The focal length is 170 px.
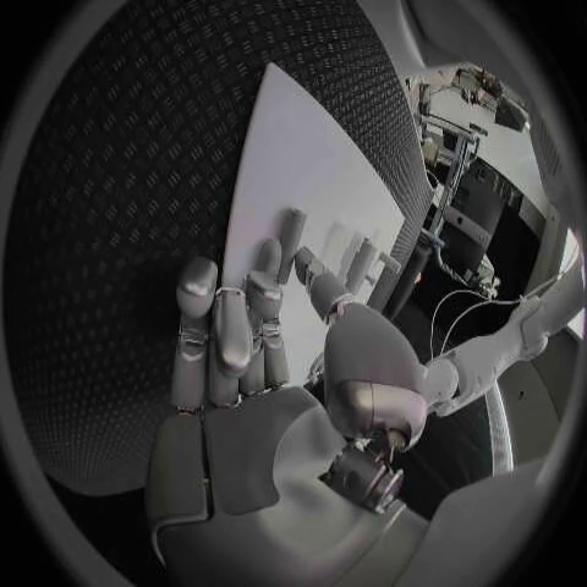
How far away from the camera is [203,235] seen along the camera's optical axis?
9.3 centimetres

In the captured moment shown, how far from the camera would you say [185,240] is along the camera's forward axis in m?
0.09

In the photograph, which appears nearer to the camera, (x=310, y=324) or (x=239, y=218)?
(x=239, y=218)

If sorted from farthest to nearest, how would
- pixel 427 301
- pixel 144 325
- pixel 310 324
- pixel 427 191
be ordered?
pixel 427 301
pixel 427 191
pixel 310 324
pixel 144 325

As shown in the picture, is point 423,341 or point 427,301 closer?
point 423,341

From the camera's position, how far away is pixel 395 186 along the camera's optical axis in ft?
0.74

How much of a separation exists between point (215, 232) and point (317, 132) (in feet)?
0.31

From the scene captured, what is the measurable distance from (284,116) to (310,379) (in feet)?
1.31

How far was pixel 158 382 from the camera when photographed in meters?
0.12

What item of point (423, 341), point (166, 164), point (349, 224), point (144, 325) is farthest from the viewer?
point (423, 341)

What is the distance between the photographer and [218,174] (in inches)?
3.19

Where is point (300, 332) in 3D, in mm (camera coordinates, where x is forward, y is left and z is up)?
(224, -16, -43)

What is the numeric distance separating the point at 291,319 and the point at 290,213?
104 mm

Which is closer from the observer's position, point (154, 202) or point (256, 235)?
point (154, 202)

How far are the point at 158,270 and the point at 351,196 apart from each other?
0.589ft

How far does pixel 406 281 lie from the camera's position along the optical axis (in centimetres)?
136.9

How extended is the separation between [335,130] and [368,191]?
89mm

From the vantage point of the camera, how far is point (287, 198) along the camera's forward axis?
0.11 m

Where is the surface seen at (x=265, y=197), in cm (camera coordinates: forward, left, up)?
(10.3, 1.5, 5.1)

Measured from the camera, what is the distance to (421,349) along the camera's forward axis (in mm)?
1633

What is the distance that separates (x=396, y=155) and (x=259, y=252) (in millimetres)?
242

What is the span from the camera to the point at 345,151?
12.2 cm

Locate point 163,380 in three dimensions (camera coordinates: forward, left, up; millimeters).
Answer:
(119, 117, -66)
